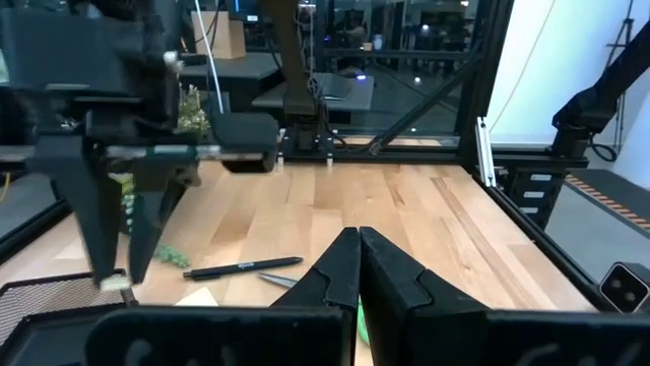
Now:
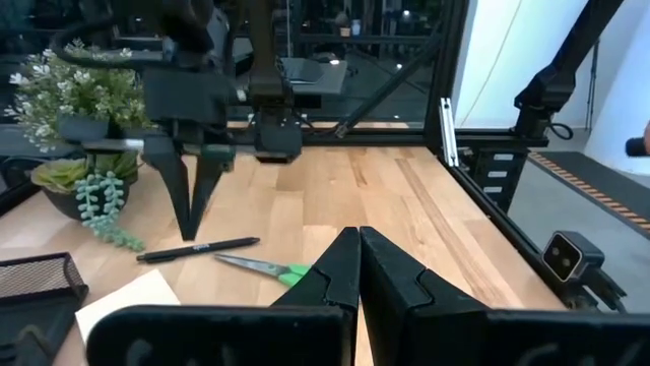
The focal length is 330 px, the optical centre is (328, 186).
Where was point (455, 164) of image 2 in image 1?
[492, 184]
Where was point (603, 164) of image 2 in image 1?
[636, 183]
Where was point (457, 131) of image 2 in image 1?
[493, 150]
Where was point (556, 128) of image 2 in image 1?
[598, 149]
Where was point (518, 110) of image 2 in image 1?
[555, 129]
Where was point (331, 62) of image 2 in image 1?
[358, 77]
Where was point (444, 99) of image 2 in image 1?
[480, 118]
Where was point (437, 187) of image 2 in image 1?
[476, 208]
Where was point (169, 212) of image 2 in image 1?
[211, 228]
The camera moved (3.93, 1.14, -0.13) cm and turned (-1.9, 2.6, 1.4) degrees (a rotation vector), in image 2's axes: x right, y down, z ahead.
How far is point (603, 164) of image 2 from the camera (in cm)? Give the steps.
In image 1: (636, 183)
Lens distortion: small
With the camera's turn undone = (636, 183) rotated by (1.9, -2.6, -1.4) degrees = (609, 165)
Parallax in x = 609 - 603 = 6 px, too small to triangulate
Depth by eye ~ 280.2 cm
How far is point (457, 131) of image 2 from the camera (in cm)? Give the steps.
In image 1: (493, 150)
Lens distortion: small
With the camera's turn undone = (493, 150) rotated by (1.9, -2.6, -1.4) degrees = (474, 136)
Parallax in x = 474 - 457 = 17 px
Pixels from centre = 474 - 328 = 146 px
Depth = (focal length * move right - pixels from centre * move ahead) / parallax = (330 * 3.93 - 146 * (-0.13)) / 17 = (1296.9 - (-18.98)) / 17 = 1315.88 / 17 = 77.4 cm
